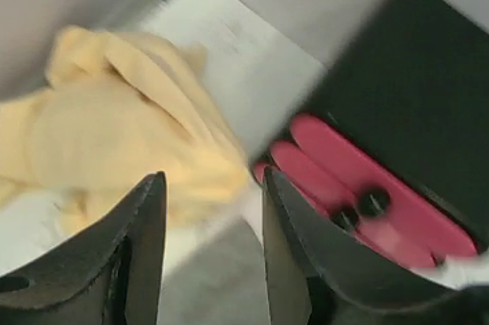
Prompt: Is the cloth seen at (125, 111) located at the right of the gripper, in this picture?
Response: No

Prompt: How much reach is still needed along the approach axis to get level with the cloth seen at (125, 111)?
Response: 20.8 cm

